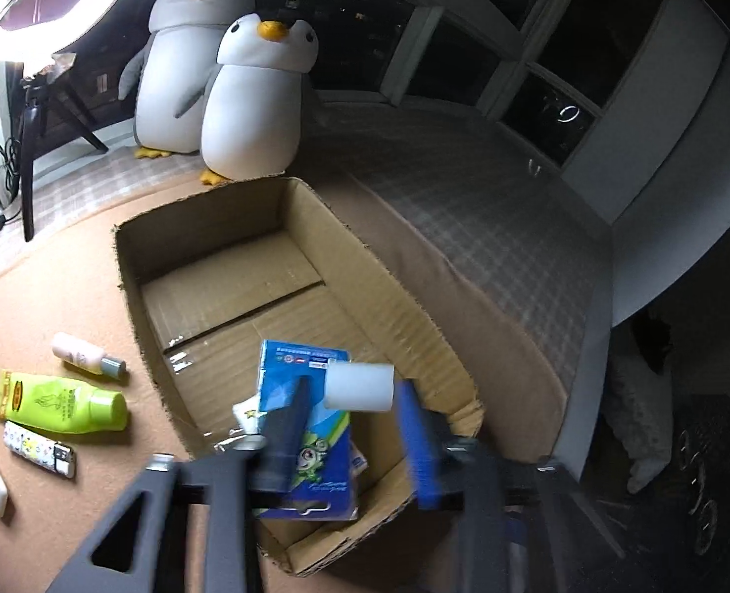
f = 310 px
What's the camera-distance offset of the surface at (509, 445) beyond the surface at (220, 344), in cm? Format: JSON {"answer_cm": 3.3}
Tell me how far into the scene the surface at (588, 254) sits, measured from the camera. I need it in cm. Format: JSON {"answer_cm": 63.0}
From the camera's point of view, which is nearer: the surface at (369, 343) or the surface at (337, 386)? Format: JSON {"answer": "surface at (337, 386)"}
